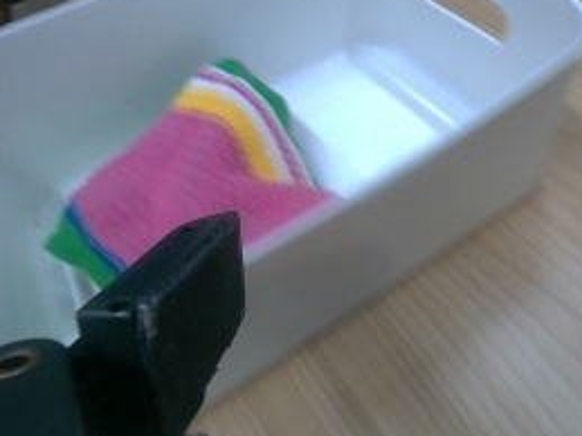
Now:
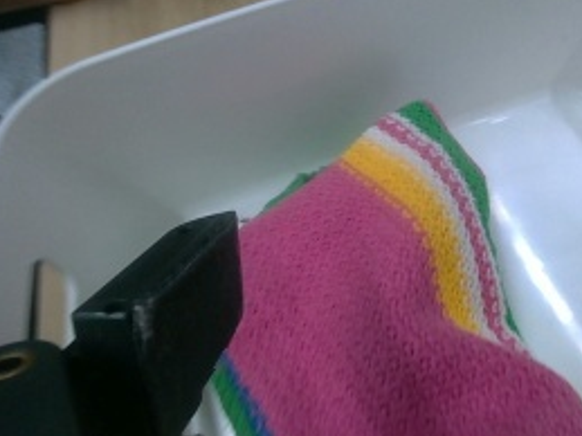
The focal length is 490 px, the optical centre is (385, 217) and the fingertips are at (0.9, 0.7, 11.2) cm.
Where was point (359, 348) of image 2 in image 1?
[197, 211]
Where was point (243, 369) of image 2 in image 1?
[108, 243]
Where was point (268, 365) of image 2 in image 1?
[130, 239]
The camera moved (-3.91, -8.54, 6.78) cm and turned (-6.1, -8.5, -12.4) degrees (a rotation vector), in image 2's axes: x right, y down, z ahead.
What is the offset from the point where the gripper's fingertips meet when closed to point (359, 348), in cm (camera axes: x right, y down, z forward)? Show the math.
Match in image 1: (197, 211)
Lens distortion: small
Corrected for the turn = (197, 211) rotated by (6.1, 8.5, 12.4) degrees = (285, 129)
Shift in y = 129 − 348 = -219 px
Pixels from centre = 129 − 217 = -88 px
Depth = (focal length × move down − pixels from centre × move ahead) / shift = (490 × (-8.54) − (-88) × 6.78) / (-219) = (-4184.6 − (-596.64)) / (-219) = -3587.96 / (-219) = 16.4 cm
Right of the camera = (x − centre x) × depth / focal length = (359 − 385) × 16.4 / 490 = -0.9 cm
Down from the camera = (y − centre y) × depth / focal length = (348 − 217) × 16.4 / 490 = 4.4 cm
Offset = (right, down, depth) − fingertips = (-0.9, 4.4, 16.4) − (0.9, 0.7, 11.2) = (-1.8, 3.7, 5.2) cm
Is that point where the fingertips would close? no
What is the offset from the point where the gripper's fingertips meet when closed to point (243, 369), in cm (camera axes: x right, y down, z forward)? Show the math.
Match in image 1: (108, 243)
Lens distortion: small
Corrected for the turn = (108, 243) rotated by (6.1, 8.5, 12.4) degrees = (202, 142)
Shift in y = 142 − 369 = -227 px
Pixels from centre = 142 − 217 = -75 px
Depth = (focal length × move down − pixels from centre × move ahead) / shift = (490 × (-8.54) − (-75) × 6.78) / (-227) = (-4184.6 − (-508.5)) / (-227) = -3676.1 / (-227) = 16.2 cm
Right of the camera = (x − centre x) × depth / focal length = (243 − 385) × 16.2 / 490 = -4.7 cm
Down from the camera = (y − centre y) × depth / focal length = (369 − 217) × 16.2 / 490 = 5.0 cm
Offset = (right, down, depth) − fingertips = (-4.7, 5.0, 16.2) − (0.9, 0.7, 11.2) = (-5.6, 4.3, 5.0) cm
Is that point where the fingertips would close? no
